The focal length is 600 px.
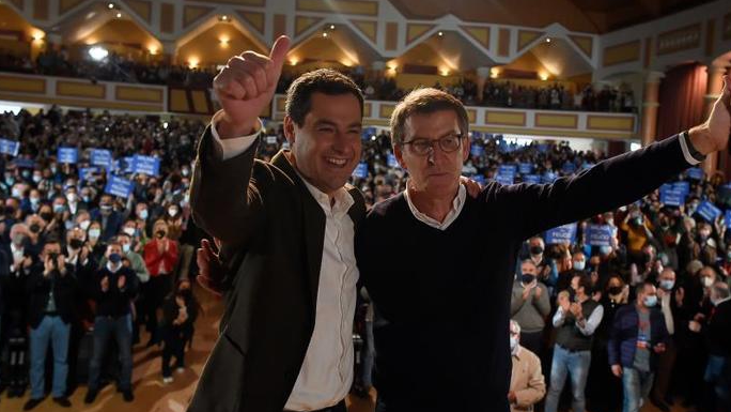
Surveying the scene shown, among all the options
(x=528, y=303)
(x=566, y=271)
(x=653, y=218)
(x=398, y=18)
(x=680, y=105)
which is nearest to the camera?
(x=528, y=303)

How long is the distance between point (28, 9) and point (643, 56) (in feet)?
79.8

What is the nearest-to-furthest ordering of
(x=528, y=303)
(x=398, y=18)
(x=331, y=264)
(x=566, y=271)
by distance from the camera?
(x=331, y=264) → (x=528, y=303) → (x=566, y=271) → (x=398, y=18)

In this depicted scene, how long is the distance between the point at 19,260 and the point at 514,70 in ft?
87.1

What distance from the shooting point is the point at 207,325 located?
28.9 ft

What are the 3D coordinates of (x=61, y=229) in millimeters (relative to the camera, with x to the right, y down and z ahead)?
(-4395, 336, 8876)

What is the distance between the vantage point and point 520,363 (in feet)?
15.0

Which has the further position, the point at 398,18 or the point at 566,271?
the point at 398,18

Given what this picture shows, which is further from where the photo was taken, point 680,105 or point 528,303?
point 680,105

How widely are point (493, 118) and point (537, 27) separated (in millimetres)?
5364

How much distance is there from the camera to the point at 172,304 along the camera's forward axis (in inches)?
275

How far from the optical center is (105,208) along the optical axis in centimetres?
926

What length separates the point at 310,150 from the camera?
5.62 ft

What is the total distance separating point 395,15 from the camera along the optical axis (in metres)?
25.9

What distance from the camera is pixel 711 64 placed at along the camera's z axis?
61.0ft

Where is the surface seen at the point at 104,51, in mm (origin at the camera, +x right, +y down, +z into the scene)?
(-10622, -6282, 24716)

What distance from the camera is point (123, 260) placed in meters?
6.76

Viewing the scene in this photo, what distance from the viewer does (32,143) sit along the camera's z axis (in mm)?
15053

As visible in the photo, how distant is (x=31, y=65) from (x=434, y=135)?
26171 millimetres

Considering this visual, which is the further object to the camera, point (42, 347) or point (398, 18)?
point (398, 18)

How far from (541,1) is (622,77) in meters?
5.03

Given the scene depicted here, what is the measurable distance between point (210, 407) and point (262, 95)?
0.82 metres

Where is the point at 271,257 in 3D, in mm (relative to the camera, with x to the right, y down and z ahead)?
(-242, 133, 1568)
